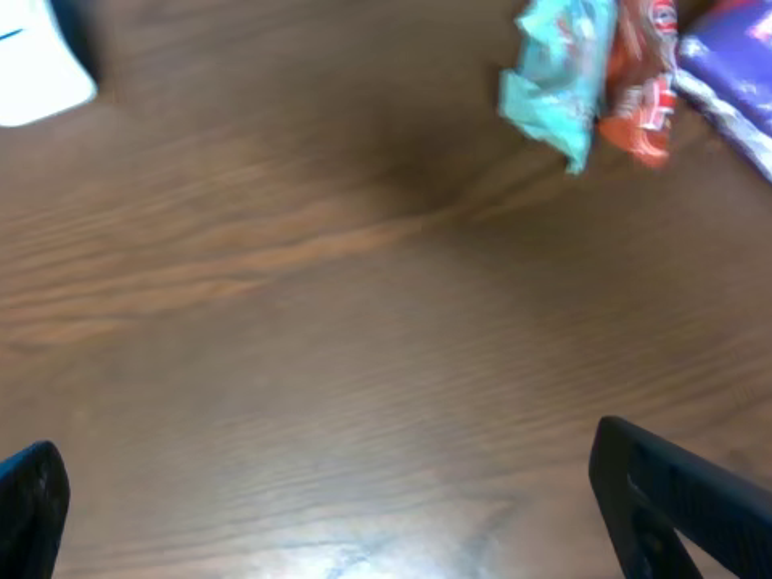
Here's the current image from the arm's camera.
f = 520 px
- hand-cam up/down offset from the gripper axis to the teal packet @ (552, 87): 5.1 centimetres up
- lateral and vertical end effector move to the red-orange packet @ (634, 126): 19.2 centimetres right / 3.0 centimetres up
- the teal packet @ (552, 87) offset left or right of the fingertips: 14.4 centimetres right
- the purple packet @ (756, 50) alignment move from the gripper axis: 24.1 centimetres right / 7.1 centimetres up
- approach-axis distance from the jaw tips to the teal packet @ (552, 87): 26.9 centimetres
